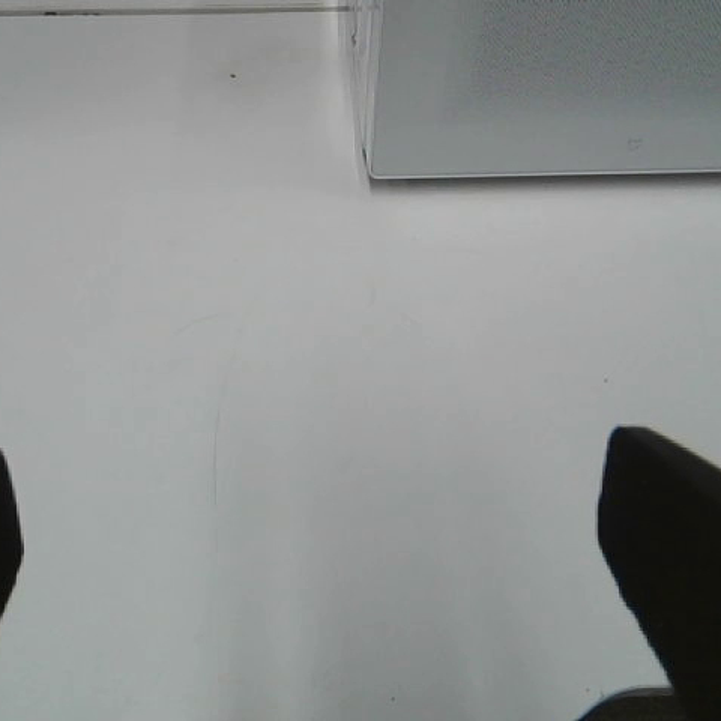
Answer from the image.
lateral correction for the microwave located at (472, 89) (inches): right: 4.1
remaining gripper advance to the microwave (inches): 15.0
